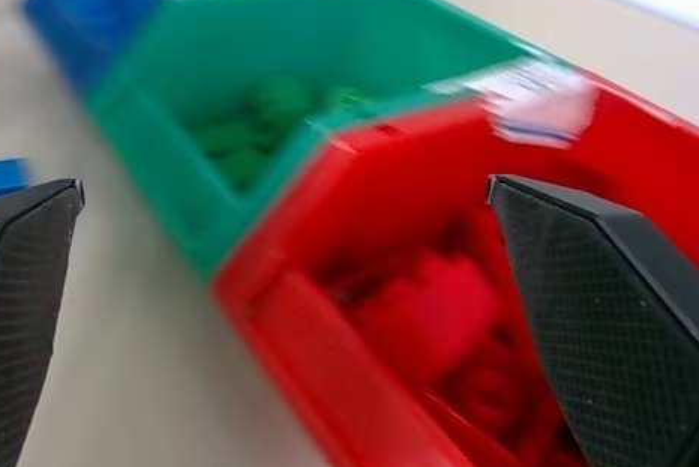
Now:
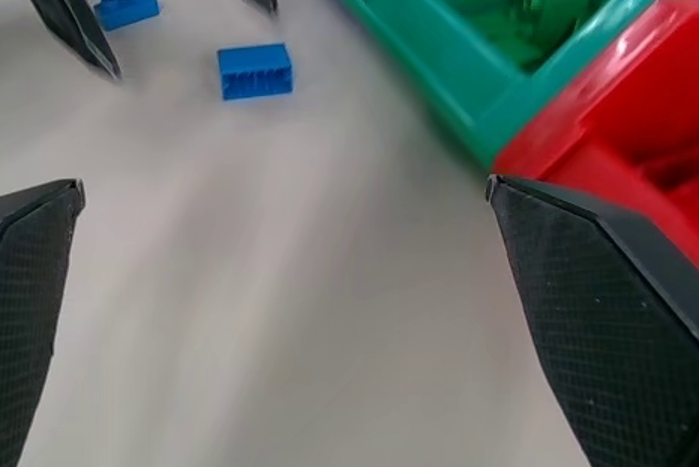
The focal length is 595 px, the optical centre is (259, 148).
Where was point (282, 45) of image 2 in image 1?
[17, 161]
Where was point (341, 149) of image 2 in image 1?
[75, 272]
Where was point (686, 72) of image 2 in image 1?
[366, 197]
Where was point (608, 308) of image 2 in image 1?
on the gripper
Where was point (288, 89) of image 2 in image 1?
hidden
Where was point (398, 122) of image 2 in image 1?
[137, 238]
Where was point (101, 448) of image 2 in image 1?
out of view
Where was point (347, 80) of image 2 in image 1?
[89, 194]
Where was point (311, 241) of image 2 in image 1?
hidden
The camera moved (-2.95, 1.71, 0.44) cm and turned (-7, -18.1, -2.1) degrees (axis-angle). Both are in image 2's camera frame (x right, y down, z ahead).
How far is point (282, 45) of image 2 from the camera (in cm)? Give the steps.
In image 1: (17, 161)
Lens distortion: small
Corrected for the turn = (17, 161) rotated by (7, 18.1, 2.1) degrees = (218, 84)
Shift in x = 218 - 282 = -64 px
Pixels from centre = 218 - 259 = -41 px
Depth = (focal length · move right - pixels from centre · move ahead) / shift = (595 · (-2.95) - (-41) · 0.44) / (-64) = (-1755.25 - (-18.04)) / (-64) = -1737.21 / (-64) = 27.1 cm
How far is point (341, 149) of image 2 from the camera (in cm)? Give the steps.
In image 1: (75, 272)
Lens distortion: small
Corrected for the turn = (75, 272) rotated by (7, 18.1, 2.1) degrees = (267, 190)
Shift in x = 267 - 341 = -74 px
Pixels from centre = 267 - 259 = 8 px
Depth = (focal length · move right - pixels from centre · move ahead) / shift = (595 · (-2.95) - 8 · 0.44) / (-74) = (-1755.25 - 3.52) / (-74) = -1758.77 / (-74) = 23.8 cm
